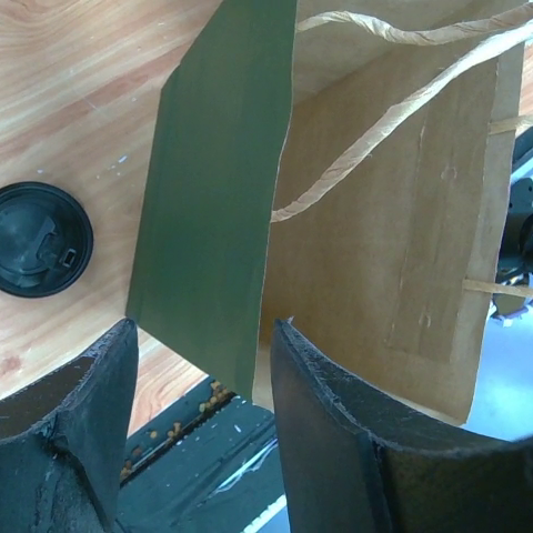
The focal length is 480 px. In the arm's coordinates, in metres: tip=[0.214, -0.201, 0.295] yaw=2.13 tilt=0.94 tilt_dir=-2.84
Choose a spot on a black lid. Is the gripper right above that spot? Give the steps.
Black lid: pixel (31, 227)
Spot straight below the gripper: (97, 292)
Offset right in the image ≈ -0.055 m
Offset up in the image ≈ 0.053 m
Image right, in the arm's axes = (cos(yaw), sin(yaw)) = (cos(2.13), sin(2.13)) = (-0.531, 0.848)
Image up, in the arm's axes = (-sin(yaw), cos(yaw)) = (-0.848, -0.531)
Move = offset right × image right + offset up × image up = -0.055 × (-0.531, 0.848) + 0.053 × (-0.848, -0.531) = (-0.016, -0.075) m
New position = tip + move = (0.214, -0.201) + (-0.016, -0.075) = (0.198, -0.276) m
Distance to move = √((-0.016)² + (-0.075)²) = 0.077 m
Lined up (within 0.02 m)? 0.077 ≥ 0.02, so no
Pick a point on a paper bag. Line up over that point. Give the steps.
Paper bag: pixel (273, 97)
Spot straight below the gripper: (97, 292)
Offset right in the image ≈ 0.034 m
Offset up in the image ≈ 0.084 m
Image right, in the arm's axes = (cos(yaw), sin(yaw)) = (cos(2.13), sin(2.13)) = (-0.531, 0.848)
Image up, in the arm's axes = (-sin(yaw), cos(yaw)) = (-0.848, -0.531)
Move = offset right × image right + offset up × image up = 0.034 × (-0.531, 0.848) + 0.084 × (-0.848, -0.531) = (-0.089, -0.016) m
New position = tip + move = (0.214, -0.201) + (-0.089, -0.016) = (0.125, -0.217) m
Distance to move = √((-0.089)² + (-0.016)²) = 0.090 m
Lined up already (within 0.02 m)? 0.090 ≥ 0.02, so no
